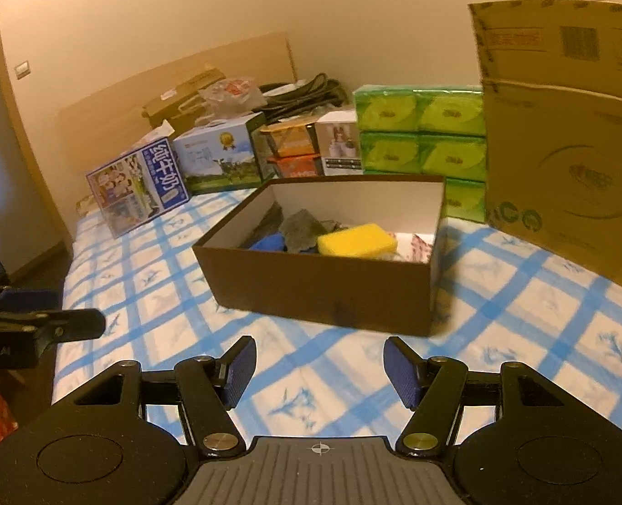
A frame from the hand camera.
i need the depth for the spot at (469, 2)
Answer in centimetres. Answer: 79.0 centimetres
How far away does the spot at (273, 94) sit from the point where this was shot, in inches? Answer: 58.8 inches
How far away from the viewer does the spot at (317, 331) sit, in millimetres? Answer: 457 millimetres
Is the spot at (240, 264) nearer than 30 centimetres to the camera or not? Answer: no
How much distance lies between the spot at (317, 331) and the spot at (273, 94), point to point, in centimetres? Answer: 135.6 centimetres
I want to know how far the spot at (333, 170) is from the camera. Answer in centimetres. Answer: 80.0 centimetres
